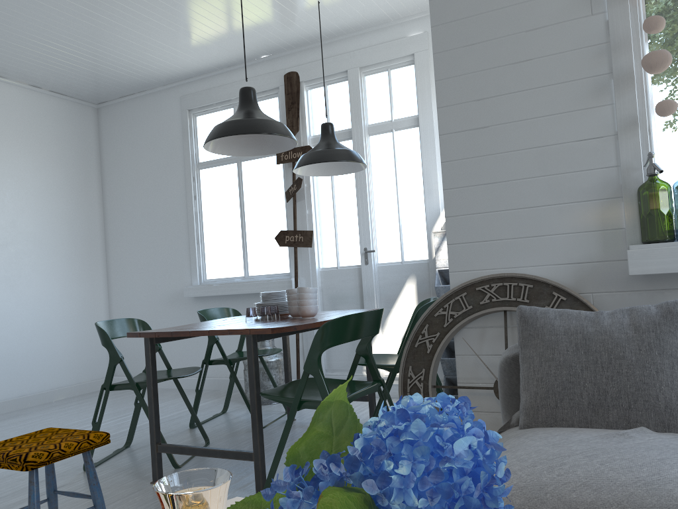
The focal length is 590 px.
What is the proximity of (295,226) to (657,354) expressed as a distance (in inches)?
171

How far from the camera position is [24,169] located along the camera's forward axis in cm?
670

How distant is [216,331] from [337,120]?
3.47m

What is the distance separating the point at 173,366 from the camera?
712cm

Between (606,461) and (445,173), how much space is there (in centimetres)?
176

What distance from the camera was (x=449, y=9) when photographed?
3142 mm

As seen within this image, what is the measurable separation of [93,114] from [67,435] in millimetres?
6048

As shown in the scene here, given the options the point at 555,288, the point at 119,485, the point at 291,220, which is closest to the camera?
the point at 555,288

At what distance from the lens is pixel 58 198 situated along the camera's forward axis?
707cm

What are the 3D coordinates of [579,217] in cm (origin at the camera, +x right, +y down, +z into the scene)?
(117, -23, 286)

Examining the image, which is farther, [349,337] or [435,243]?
[435,243]

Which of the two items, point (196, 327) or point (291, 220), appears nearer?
point (196, 327)

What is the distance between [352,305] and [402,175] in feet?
4.66

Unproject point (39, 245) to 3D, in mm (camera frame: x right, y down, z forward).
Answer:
(-3470, -227, 6799)

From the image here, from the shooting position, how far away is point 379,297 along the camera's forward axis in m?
5.93

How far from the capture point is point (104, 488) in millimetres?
3569

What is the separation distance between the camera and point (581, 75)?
2.85 metres

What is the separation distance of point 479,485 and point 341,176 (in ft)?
19.2

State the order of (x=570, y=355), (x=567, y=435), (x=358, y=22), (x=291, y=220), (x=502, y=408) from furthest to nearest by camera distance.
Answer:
1. (x=291, y=220)
2. (x=358, y=22)
3. (x=502, y=408)
4. (x=570, y=355)
5. (x=567, y=435)

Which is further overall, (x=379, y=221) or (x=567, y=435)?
(x=379, y=221)

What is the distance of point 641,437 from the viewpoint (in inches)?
79.2

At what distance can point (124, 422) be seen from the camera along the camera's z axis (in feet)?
17.7

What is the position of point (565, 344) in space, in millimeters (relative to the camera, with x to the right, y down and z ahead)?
(890, 314, 2311)
